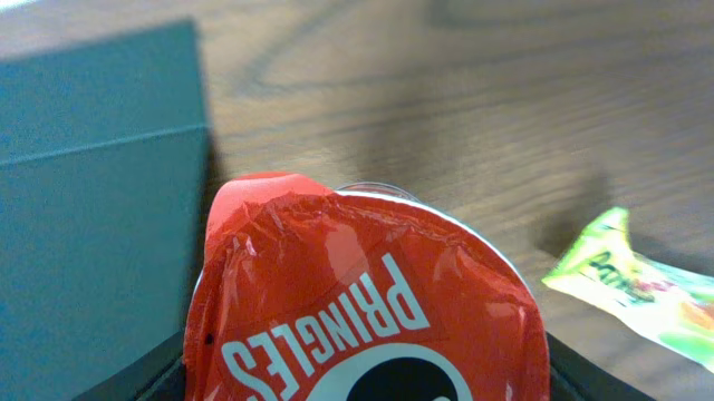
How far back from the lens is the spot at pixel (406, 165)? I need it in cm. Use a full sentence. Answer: In this image, the depth of the spot at pixel (406, 165) is roughly 23 centimeters.
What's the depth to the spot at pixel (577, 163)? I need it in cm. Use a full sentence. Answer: As far as I can tell, the spot at pixel (577, 163) is 22 centimeters from the camera.
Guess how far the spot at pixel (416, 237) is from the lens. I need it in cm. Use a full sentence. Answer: The spot at pixel (416, 237) has a depth from the camera of 7 centimeters.
